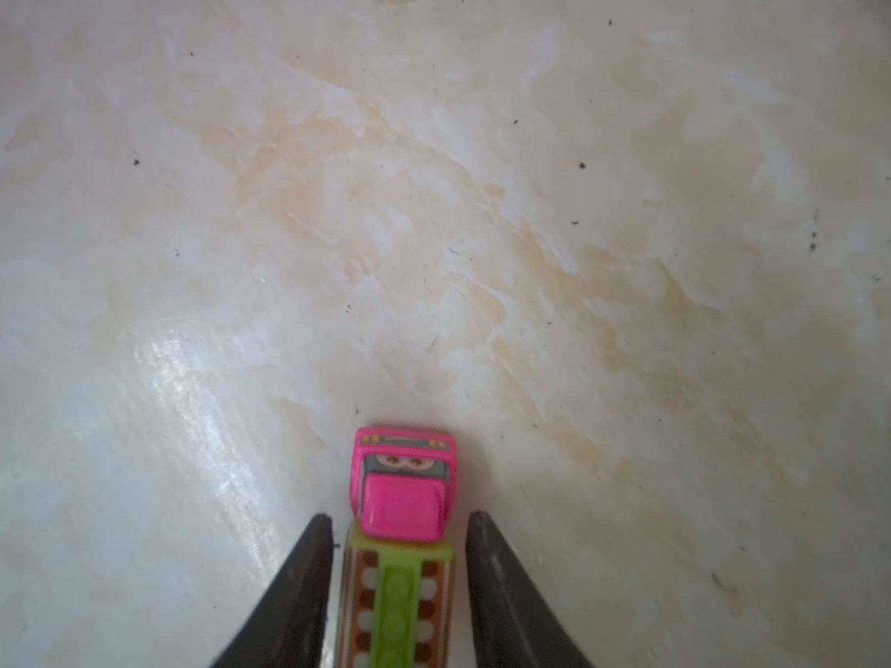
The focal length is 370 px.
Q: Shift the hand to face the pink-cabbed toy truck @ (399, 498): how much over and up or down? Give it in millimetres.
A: 0 mm right and 12 mm up
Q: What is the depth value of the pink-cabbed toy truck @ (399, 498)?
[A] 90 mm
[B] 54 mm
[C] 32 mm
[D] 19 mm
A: A
